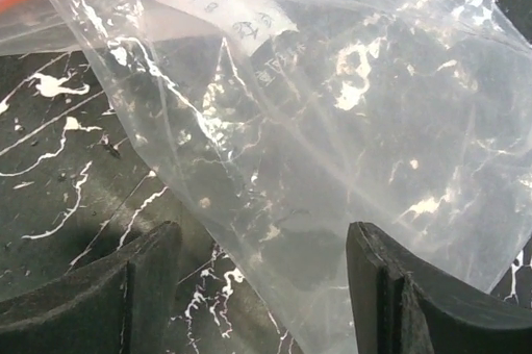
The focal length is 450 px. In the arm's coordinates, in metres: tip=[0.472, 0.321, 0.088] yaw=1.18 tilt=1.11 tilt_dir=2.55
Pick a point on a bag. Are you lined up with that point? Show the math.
Bag: pixel (334, 95)
Going straight down, the gripper lands at: (213, 241)
Error right in the image ≈ 0.065 m
Error up in the image ≈ 0.080 m
Image right, in the arm's axes = (cos(yaw), sin(yaw)) = (cos(1.18), sin(1.18)) = (0.381, 0.925)
Image up, in the arm's axes = (-sin(yaw), cos(yaw)) = (-0.925, 0.381)
Move = error right × image right + error up × image up = 0.065 × (0.381, 0.925) + 0.080 × (-0.925, 0.381) = (-0.049, 0.091) m
Goal = tip + move = (0.472, 0.321) + (-0.049, 0.091) = (0.423, 0.412) m
Length of the move = √((-0.049)² + 0.091²) = 0.103 m
Lined up (within 0.02 m)? 0.103 ≥ 0.02, so no
